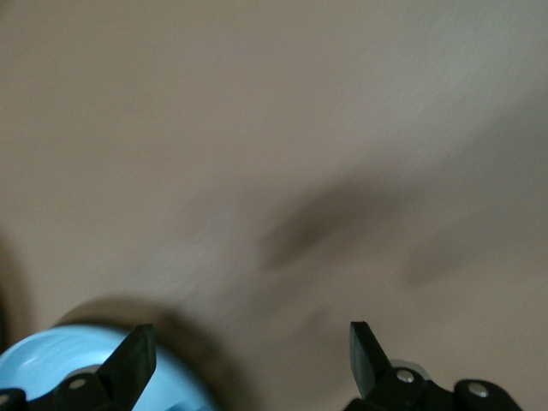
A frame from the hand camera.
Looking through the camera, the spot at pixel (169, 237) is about 8.7in away.
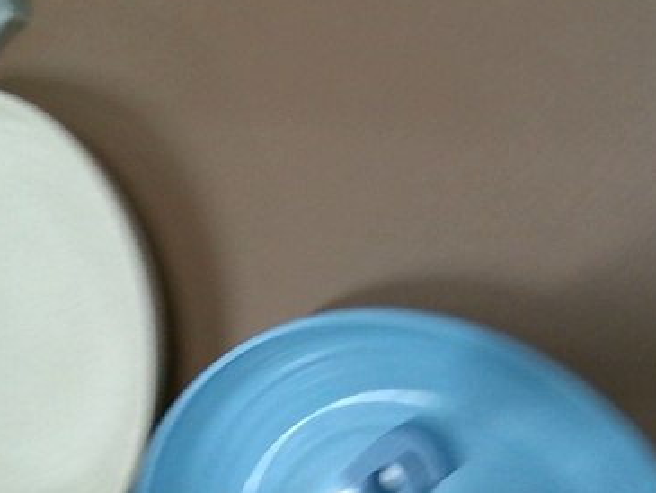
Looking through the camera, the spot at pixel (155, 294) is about 10.3in away.
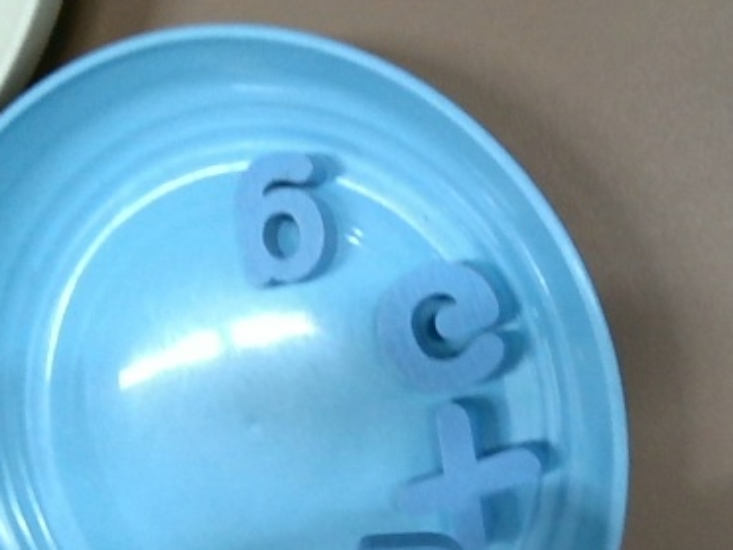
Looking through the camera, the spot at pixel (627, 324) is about 7.1in away.
